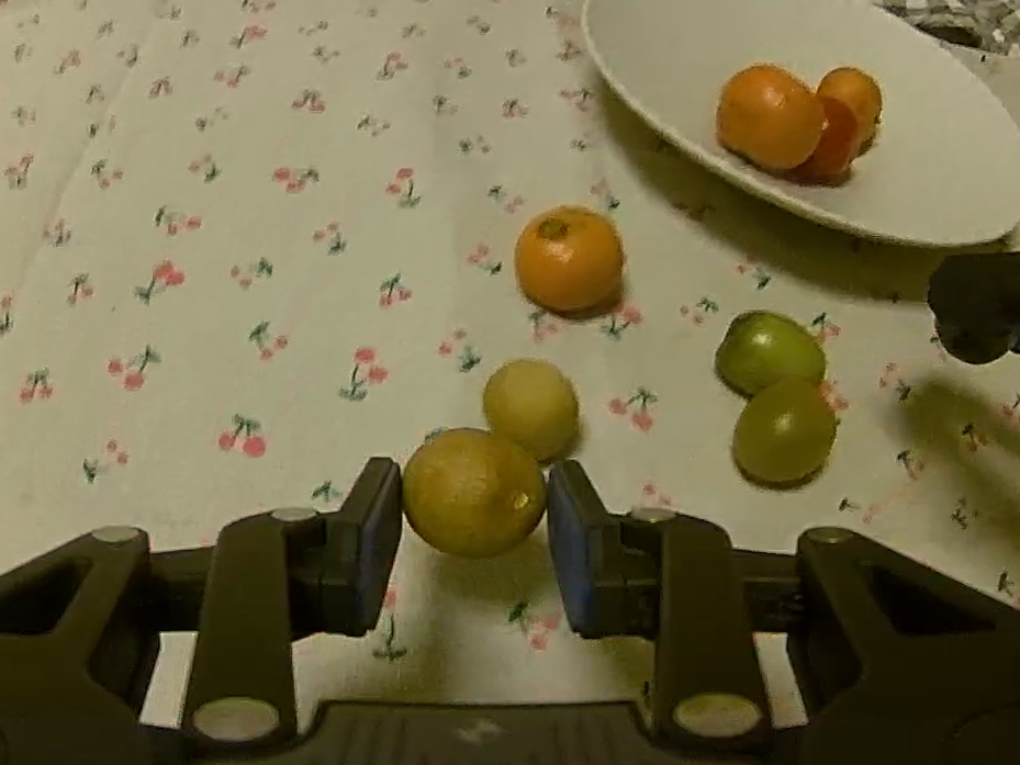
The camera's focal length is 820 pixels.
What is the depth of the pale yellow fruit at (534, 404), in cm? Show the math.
Physical span ≈ 3.0 cm
Edge pixels: (489, 376), (580, 434)
Span in the image = √((580 - 489)² + (434 - 376)²) = 108 px
Distance = focal length × physical span / span in the image = 820 × 3.0 / 108 = 22.8 cm
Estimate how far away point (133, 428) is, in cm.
21.9
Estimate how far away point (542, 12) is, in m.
0.395
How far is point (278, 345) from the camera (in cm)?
24.7
